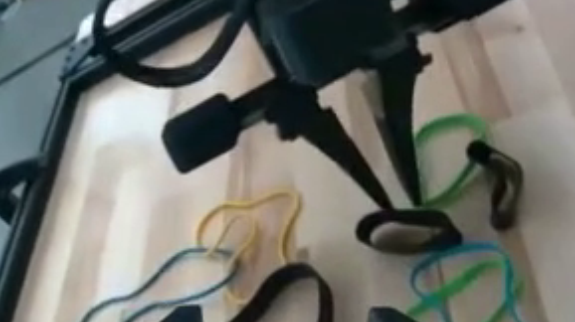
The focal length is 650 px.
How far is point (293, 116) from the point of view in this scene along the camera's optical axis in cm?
32.3

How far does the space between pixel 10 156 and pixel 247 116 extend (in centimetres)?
285.7

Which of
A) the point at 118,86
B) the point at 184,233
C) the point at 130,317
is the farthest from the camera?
the point at 118,86

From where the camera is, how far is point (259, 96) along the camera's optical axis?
331 mm

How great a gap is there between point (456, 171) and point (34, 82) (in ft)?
10.544

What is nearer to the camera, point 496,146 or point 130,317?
point 496,146

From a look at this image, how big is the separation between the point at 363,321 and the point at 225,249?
5.06 inches

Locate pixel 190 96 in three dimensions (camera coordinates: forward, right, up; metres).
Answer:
(0.602, -0.092, 0.059)

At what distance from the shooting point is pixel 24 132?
9.779ft

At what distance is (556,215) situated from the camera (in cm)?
34.0

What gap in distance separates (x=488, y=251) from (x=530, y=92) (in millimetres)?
111

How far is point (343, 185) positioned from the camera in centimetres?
42.9

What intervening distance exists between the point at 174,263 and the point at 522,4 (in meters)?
0.298

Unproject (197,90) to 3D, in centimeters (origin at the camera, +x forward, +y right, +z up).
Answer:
(60.5, -8.5, 6.5)

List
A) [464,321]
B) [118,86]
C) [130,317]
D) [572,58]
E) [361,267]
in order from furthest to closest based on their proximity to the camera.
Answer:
[118,86], [130,317], [572,58], [361,267], [464,321]

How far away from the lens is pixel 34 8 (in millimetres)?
3962

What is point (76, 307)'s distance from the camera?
488mm

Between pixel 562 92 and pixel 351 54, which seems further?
pixel 562 92

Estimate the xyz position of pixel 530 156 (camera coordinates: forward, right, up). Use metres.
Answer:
(0.372, 0.133, 0.002)

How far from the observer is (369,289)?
0.367 metres

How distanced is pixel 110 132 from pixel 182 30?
134 mm

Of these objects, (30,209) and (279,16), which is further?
(30,209)

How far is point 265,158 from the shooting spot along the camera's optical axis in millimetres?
488
